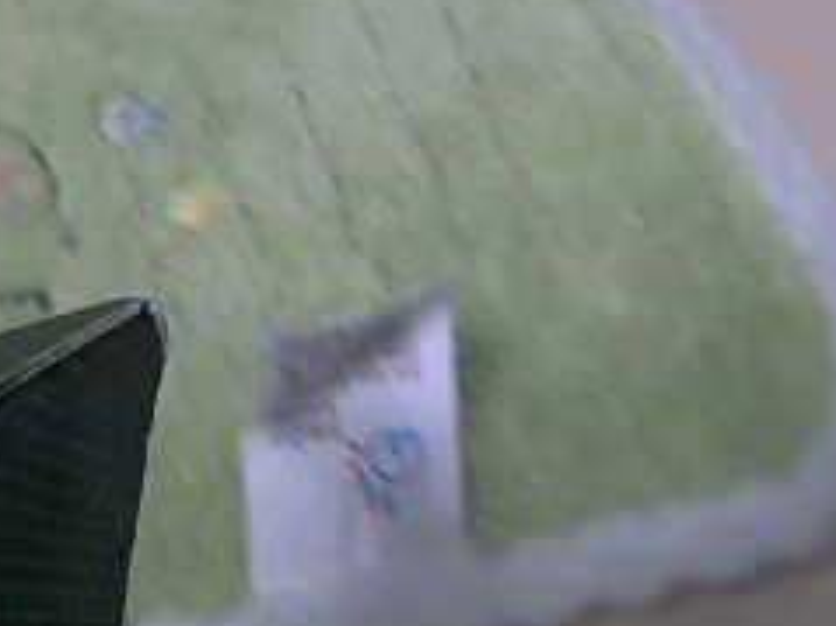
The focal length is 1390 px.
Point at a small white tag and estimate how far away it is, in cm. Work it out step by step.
Pixel: (358, 442)
Edge pixels: (241, 452), (457, 438)
Apparent size = √((457 - 241)² + (452 - 438)²) = 216 px
Real size ≈ 2.4 cm
Distance from the camera = focal length × real size / apparent size = 1390 × 2.4 / 216 = 15.4 cm
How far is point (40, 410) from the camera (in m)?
0.079
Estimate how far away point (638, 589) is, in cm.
14.5
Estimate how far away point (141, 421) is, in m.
0.099
